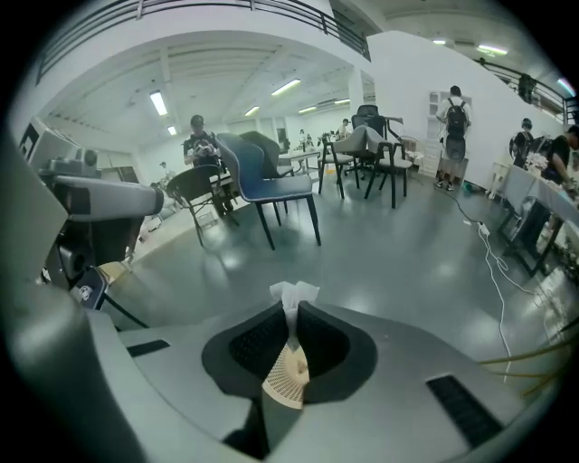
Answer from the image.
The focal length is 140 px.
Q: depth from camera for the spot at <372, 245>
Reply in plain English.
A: Looks like 92.2 cm.
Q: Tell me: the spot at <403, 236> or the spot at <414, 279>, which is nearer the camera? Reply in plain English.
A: It looks like the spot at <414, 279> is nearer.
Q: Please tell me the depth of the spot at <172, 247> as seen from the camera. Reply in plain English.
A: The camera is 134.1 cm from the spot at <172, 247>.
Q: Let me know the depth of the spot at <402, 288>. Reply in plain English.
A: Depth: 62.0 cm.
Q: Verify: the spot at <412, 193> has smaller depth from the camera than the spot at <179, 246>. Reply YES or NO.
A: NO
